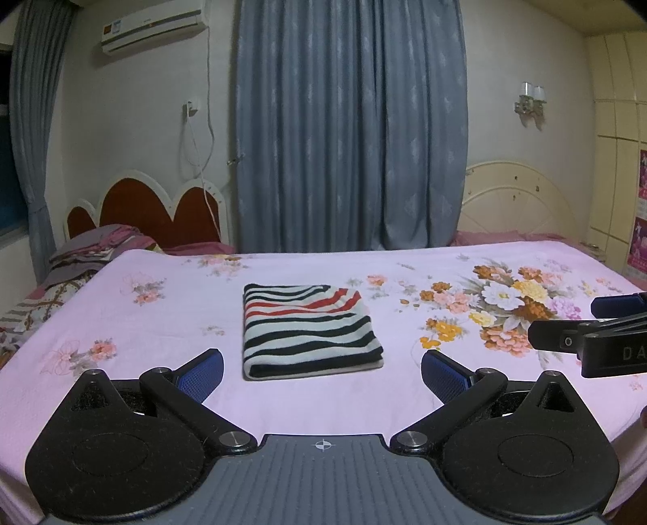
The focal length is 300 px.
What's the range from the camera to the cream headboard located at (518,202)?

1.98 m

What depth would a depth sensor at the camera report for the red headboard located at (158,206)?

1.90 m

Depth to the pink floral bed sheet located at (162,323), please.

0.62 m

